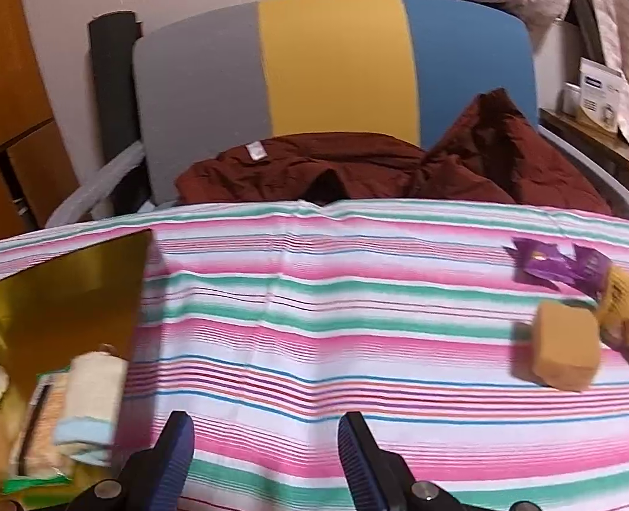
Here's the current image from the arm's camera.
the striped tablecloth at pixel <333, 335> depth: 27.0 cm.
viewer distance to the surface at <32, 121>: 98.8 cm.
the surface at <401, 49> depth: 81.9 cm.
